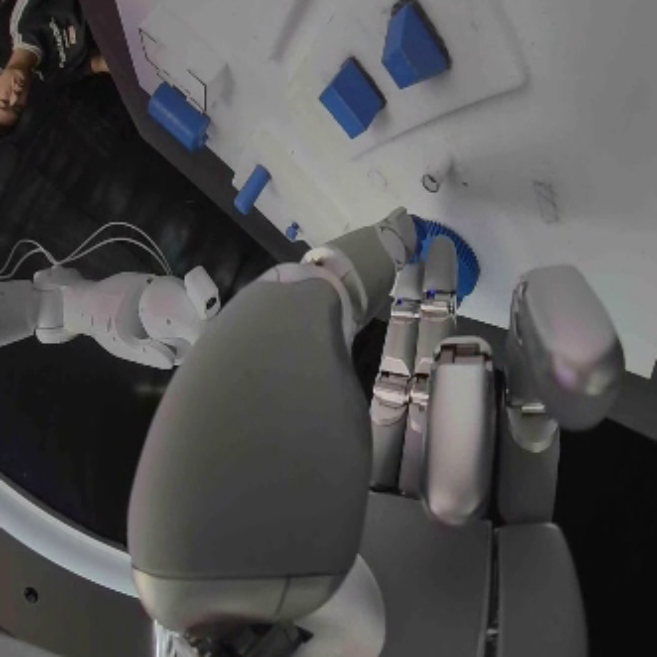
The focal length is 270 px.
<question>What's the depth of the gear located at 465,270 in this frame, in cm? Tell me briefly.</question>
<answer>Relative to the camera, the gear located at 465,270 sits at a depth of 15.3 cm.</answer>
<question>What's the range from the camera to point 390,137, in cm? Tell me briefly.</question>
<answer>Point 390,137 has a depth from the camera of 11.5 cm.</answer>
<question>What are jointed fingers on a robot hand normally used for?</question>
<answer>They are normally used for grasping and handling objects.</answer>
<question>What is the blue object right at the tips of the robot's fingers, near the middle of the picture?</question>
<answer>It is a blue, gear-like piece with a ridged edge.</answer>
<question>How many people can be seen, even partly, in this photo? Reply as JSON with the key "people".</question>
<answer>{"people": 1}</answer>
